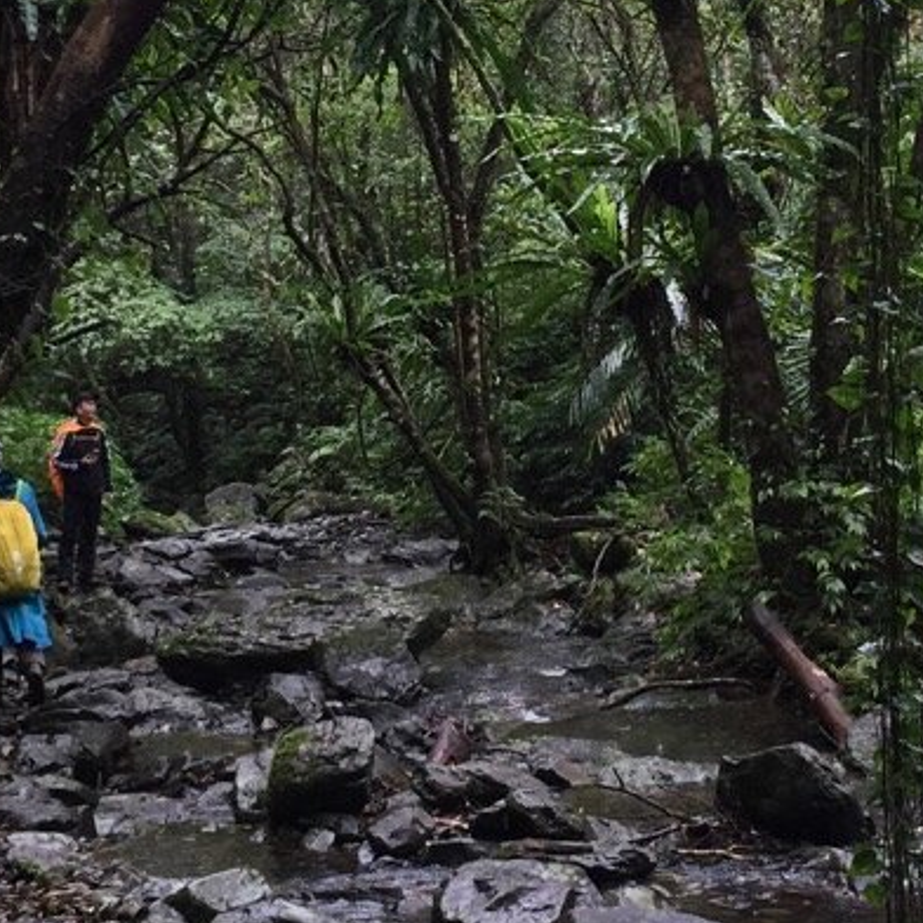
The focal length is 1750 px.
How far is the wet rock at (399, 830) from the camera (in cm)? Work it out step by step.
Edges: (374, 850), (423, 806)
True size: about 28.5 cm
Size in the image = sqrt((423 - 374)^2 + (850 - 806)^2) = 66 px
Distance = focal length * true size / size in the image = 1750 * 28.5 / 66 = 755.7 cm
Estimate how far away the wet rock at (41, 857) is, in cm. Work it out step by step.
Edges: (2, 854), (80, 854)
True size: about 32.1 cm
Size in the image = 80 - 2 = 78 px
Distance = focal length * true size / size in the image = 1750 * 32.1 / 78 = 720.2 cm
